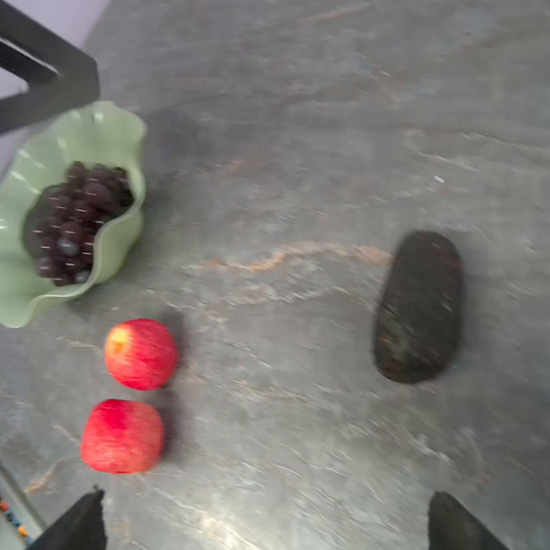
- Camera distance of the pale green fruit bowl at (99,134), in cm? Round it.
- 40 cm
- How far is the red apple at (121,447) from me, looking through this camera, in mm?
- 249 mm
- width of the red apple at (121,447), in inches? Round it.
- 2 in
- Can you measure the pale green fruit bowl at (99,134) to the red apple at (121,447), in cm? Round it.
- 31 cm
